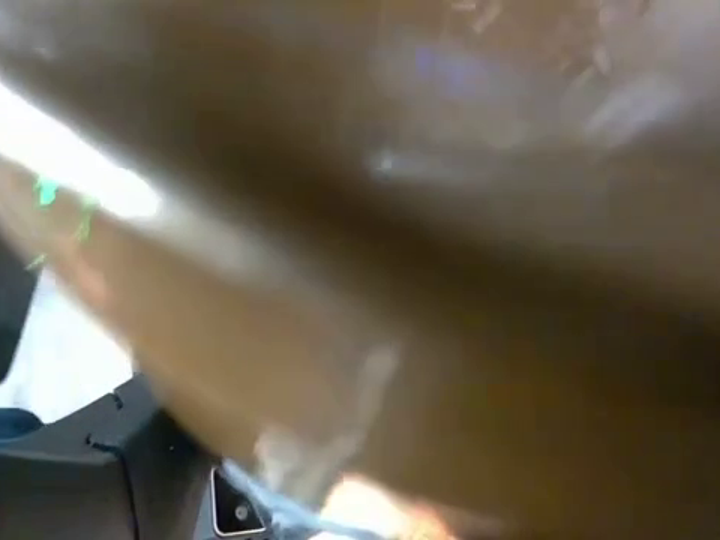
farthest of the spot at [209, 498] and the spot at [188, 468]: The spot at [209, 498]
farthest of the spot at [134, 402] and the spot at [60, 494]: The spot at [134, 402]
farthest of the spot at [186, 492] and the spot at [86, 497]: The spot at [186, 492]
the spot at [102, 504] ↔ the spot at [86, 497] distance: 4 mm
